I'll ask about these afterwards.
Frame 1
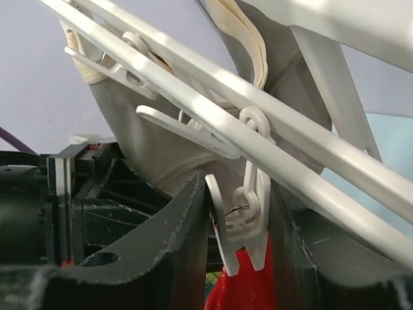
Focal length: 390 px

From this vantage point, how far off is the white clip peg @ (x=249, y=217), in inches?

5.5 inches

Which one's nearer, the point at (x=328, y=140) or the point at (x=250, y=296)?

the point at (x=328, y=140)

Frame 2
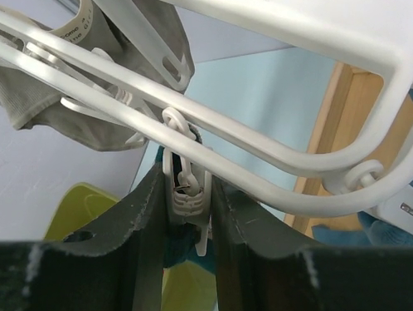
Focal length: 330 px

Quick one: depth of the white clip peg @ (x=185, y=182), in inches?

5.0 inches

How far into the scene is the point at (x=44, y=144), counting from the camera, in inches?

28.2 inches

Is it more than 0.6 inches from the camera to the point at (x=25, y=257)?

yes

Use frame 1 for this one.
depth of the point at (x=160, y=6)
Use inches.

30.2 inches

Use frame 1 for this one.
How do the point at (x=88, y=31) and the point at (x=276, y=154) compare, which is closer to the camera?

the point at (x=276, y=154)

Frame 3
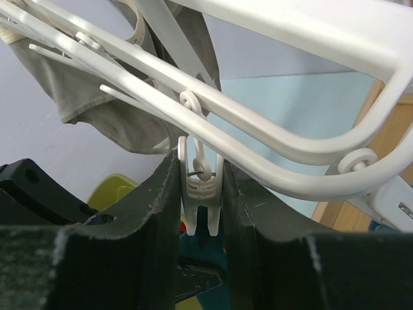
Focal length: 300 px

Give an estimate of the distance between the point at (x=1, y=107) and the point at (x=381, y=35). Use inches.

28.1 inches

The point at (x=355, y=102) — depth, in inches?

23.9 inches

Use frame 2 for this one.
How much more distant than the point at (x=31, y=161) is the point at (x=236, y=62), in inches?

4.8 inches

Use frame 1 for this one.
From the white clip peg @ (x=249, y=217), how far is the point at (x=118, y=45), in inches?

3.6 inches

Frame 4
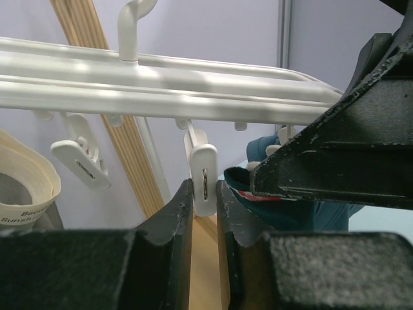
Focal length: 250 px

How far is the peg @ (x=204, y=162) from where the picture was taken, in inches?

5.7 inches

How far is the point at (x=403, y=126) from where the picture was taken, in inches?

3.5 inches

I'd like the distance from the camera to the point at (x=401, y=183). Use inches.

3.5 inches

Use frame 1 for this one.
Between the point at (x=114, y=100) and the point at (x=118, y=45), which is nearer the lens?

the point at (x=118, y=45)

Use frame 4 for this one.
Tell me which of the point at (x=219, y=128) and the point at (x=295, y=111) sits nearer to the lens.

the point at (x=295, y=111)

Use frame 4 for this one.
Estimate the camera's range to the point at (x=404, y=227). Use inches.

21.7 inches

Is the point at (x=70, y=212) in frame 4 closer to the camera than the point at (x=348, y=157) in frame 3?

no

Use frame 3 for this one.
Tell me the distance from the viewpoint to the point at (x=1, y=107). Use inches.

24.3 inches

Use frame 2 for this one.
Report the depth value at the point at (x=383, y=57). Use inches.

3.7 inches

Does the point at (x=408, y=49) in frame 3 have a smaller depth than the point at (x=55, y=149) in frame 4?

yes

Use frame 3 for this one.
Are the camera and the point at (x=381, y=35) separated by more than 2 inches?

yes

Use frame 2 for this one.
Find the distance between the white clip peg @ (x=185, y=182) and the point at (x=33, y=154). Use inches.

27.0 inches

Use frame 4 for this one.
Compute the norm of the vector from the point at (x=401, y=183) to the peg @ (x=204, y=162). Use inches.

3.6 inches

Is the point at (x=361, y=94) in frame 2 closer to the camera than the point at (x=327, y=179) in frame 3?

no

